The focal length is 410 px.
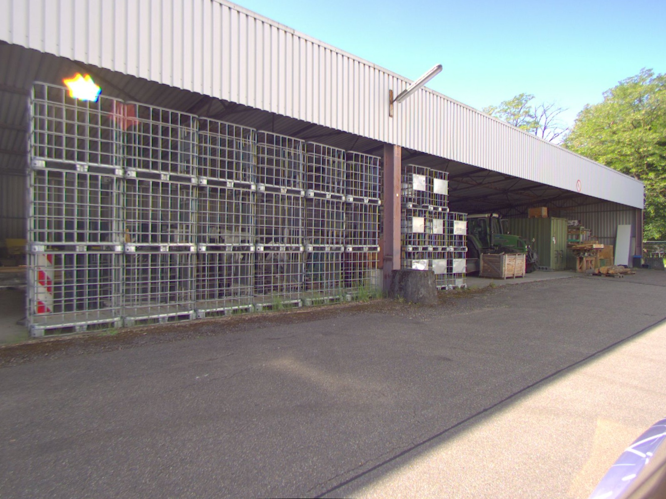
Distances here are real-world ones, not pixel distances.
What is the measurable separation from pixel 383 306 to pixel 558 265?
1839 centimetres

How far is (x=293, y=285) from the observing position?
30.0 feet

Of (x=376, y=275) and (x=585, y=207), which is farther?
(x=585, y=207)

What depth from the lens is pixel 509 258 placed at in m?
17.1

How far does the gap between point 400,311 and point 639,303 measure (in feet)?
21.3

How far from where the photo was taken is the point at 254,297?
29.2 ft

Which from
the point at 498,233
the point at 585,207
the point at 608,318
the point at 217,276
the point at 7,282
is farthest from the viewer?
the point at 585,207

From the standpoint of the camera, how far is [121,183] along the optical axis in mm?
7041

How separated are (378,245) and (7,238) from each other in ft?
45.1

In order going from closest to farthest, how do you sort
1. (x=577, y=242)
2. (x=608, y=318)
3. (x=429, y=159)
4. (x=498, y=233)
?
(x=608, y=318) < (x=429, y=159) < (x=498, y=233) < (x=577, y=242)

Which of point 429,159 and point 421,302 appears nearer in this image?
point 421,302

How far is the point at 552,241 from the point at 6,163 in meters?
26.1

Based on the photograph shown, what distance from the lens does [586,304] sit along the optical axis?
10.5m

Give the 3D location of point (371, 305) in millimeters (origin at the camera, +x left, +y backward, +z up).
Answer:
(-832, -9259, -1194)

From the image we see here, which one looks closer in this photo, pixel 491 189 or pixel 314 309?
pixel 314 309

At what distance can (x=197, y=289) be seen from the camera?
8.55 m

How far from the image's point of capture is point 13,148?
46.0 feet

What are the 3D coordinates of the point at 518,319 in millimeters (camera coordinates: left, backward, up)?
(-3522, -8121, -1275)

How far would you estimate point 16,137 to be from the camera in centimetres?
1305

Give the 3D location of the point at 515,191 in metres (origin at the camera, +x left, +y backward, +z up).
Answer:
(-12.94, -30.19, 3.95)

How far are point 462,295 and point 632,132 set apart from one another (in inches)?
1307

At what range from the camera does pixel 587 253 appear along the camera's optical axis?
74.3ft

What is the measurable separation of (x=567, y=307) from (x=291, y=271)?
635cm
